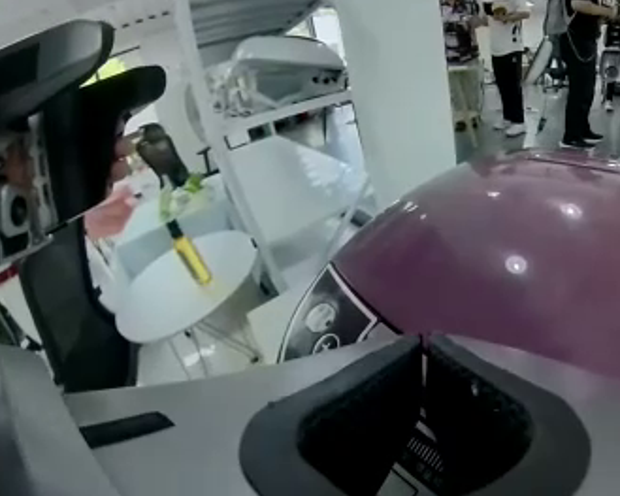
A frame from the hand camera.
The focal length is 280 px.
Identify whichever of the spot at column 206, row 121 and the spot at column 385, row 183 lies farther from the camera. the spot at column 385, row 183
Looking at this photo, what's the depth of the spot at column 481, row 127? 262.8cm
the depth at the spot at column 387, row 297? 14.3cm
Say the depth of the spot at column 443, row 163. 86.5cm
